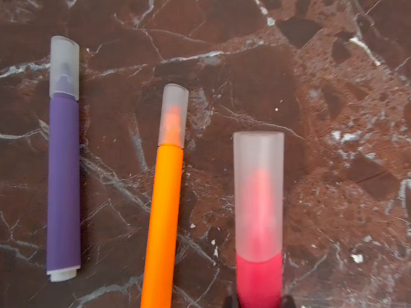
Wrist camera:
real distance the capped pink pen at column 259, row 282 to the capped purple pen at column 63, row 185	135mm
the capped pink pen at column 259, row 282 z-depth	81mm
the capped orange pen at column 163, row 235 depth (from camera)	159mm
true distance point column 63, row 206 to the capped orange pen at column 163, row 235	58mm
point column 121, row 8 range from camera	209mm
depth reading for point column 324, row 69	176mm
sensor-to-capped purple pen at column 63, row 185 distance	175mm
